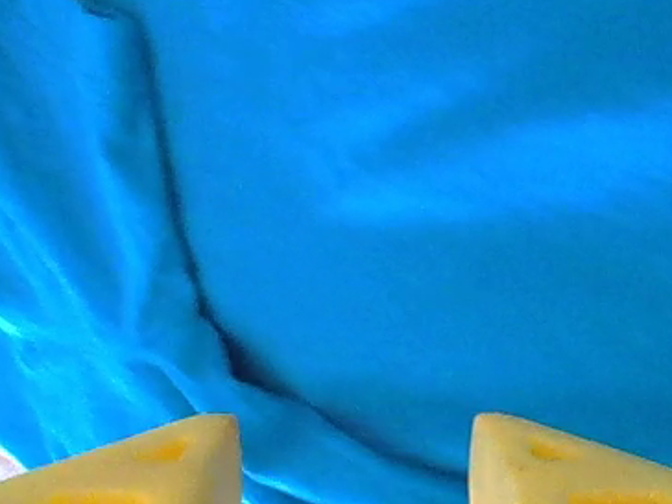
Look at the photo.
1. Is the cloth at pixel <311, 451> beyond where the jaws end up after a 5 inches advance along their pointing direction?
No
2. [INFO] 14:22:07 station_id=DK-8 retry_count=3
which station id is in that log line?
The station id is DK-8.
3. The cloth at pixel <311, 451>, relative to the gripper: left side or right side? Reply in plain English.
Aligning the TCP with the cloth at pixel <311, 451> requires a shift to the left.
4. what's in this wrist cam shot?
A close view of wrinkled blue fabric with a dark crease running through it, with two yellow gripper fingertips at the bottom edge.
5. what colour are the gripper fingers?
They're yellow.
